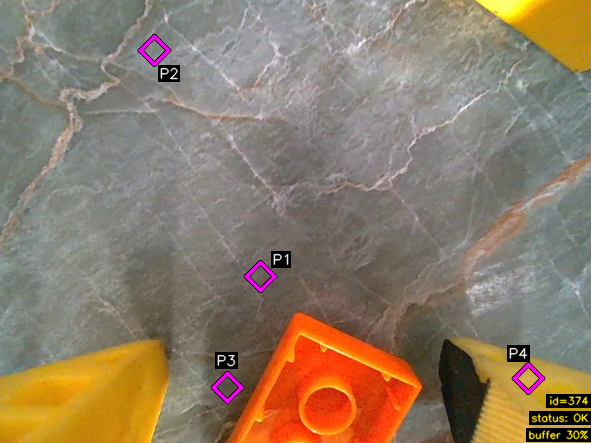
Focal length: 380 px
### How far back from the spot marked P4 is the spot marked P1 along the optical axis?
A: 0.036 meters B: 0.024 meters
B: 0.024 meters

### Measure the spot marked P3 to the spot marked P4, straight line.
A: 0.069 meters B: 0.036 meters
A: 0.069 meters

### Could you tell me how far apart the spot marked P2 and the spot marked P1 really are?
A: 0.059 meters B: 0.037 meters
A: 0.059 meters

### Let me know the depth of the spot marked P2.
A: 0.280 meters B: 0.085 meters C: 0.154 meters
B: 0.085 meters

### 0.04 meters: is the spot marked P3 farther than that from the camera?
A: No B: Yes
B: Yes

